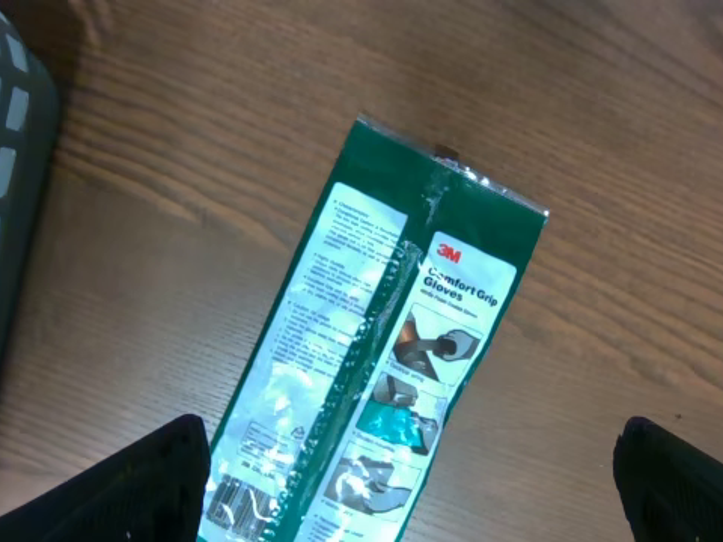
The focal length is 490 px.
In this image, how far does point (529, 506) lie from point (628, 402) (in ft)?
0.325

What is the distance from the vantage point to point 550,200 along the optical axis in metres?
0.314

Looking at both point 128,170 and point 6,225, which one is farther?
point 128,170

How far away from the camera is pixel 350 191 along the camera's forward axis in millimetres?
309

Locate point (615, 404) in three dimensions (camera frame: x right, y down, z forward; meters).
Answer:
(0.174, 0.092, 0.320)

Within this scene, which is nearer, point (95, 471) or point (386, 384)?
point (95, 471)

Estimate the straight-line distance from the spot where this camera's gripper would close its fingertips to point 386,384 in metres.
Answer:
0.213

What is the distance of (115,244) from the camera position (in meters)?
0.323

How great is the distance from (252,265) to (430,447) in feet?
0.531

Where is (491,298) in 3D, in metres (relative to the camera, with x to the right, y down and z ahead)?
(0.083, 0.018, 0.306)

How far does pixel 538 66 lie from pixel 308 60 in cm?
15.0

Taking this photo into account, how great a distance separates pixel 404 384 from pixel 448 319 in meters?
0.049

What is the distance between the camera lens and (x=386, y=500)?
307mm

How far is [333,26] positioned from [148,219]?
0.555ft

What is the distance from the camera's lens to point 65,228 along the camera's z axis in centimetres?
32.3

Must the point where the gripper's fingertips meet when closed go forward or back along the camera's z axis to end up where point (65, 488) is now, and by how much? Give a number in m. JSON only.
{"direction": "back", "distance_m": 0.024}

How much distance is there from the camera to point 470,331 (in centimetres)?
30.4

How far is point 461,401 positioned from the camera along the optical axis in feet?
1.058

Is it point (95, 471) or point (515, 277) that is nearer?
point (95, 471)

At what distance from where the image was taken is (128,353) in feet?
1.070

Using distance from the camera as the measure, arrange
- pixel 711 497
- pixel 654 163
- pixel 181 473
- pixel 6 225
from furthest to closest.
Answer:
1. pixel 654 163
2. pixel 6 225
3. pixel 181 473
4. pixel 711 497

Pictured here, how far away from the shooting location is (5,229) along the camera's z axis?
28.6 cm

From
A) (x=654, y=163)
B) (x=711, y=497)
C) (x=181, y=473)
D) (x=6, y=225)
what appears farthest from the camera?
(x=654, y=163)

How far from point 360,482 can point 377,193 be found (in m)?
0.181

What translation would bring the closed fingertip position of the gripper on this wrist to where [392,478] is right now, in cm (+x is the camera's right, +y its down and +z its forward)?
(1.1, 9.6, 21.1)

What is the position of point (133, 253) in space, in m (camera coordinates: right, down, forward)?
(-0.143, -0.011, 0.323)

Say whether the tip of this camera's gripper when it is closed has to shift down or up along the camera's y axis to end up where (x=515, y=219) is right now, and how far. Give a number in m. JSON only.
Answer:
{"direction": "up", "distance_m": 0.068}
